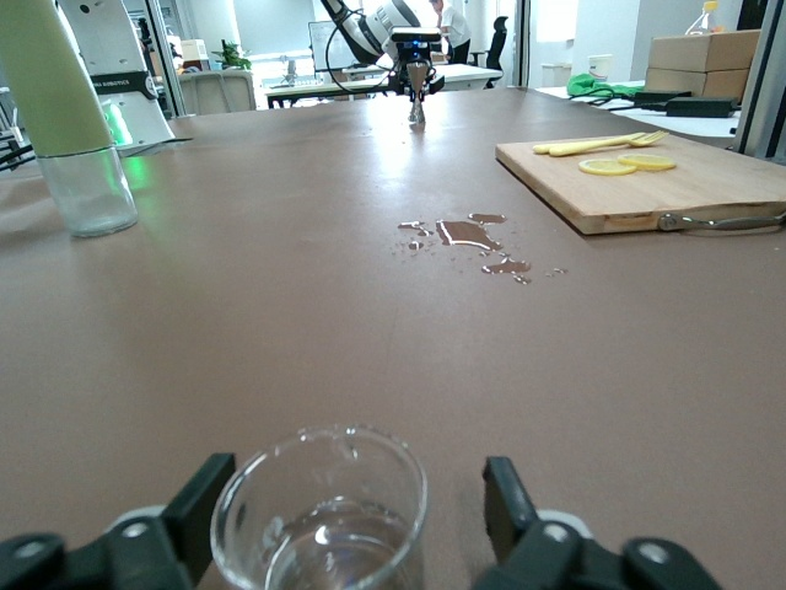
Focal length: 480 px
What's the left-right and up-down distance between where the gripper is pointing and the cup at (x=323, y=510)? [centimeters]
1.4 cm to the left and 1.2 cm down
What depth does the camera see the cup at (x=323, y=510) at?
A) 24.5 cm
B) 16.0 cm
B
